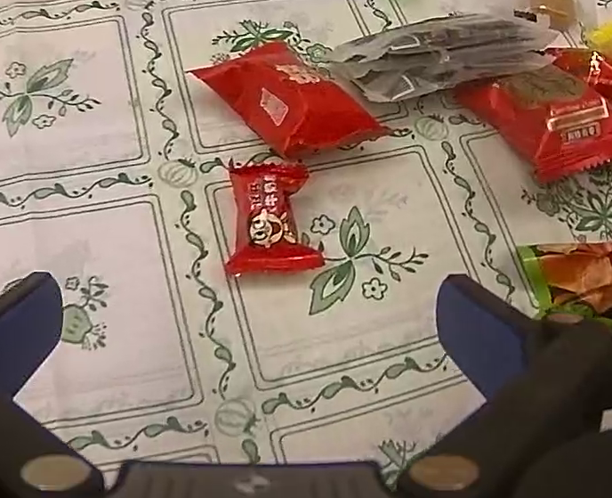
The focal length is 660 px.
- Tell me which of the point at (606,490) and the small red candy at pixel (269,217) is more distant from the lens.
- The small red candy at pixel (269,217).
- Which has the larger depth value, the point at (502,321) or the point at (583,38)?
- The point at (583,38).
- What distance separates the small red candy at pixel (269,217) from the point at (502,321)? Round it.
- ~11 centimetres.
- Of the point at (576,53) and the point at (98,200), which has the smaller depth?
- The point at (98,200).
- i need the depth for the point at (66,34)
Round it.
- ~25 centimetres.
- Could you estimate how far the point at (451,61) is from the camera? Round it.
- ~24 centimetres.
